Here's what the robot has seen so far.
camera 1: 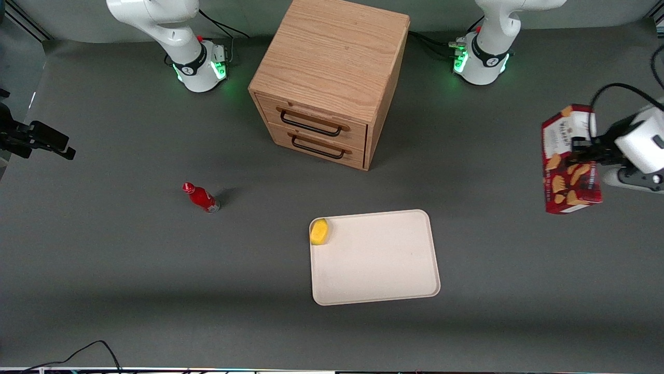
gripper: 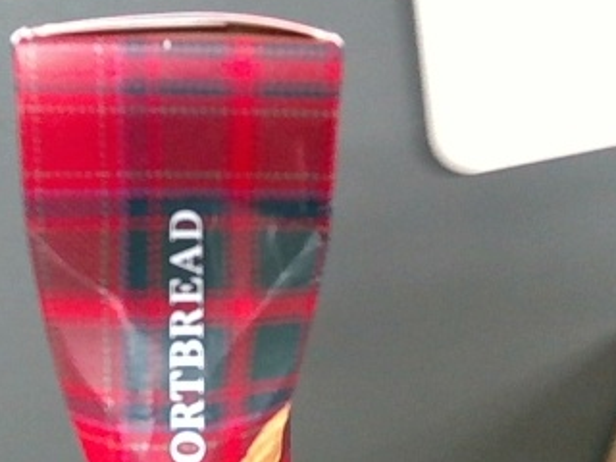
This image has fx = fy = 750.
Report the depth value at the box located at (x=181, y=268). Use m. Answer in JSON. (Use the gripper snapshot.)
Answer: {"answer_m": 0.099}
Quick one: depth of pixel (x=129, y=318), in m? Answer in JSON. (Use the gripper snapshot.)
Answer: {"answer_m": 0.099}
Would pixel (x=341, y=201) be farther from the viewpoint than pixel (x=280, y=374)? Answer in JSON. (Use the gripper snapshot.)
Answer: {"answer": true}
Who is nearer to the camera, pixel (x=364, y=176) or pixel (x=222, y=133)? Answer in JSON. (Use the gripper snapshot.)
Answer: {"answer": "pixel (x=222, y=133)"}
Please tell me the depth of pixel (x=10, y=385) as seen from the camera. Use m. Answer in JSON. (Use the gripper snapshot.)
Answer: {"answer_m": 0.543}
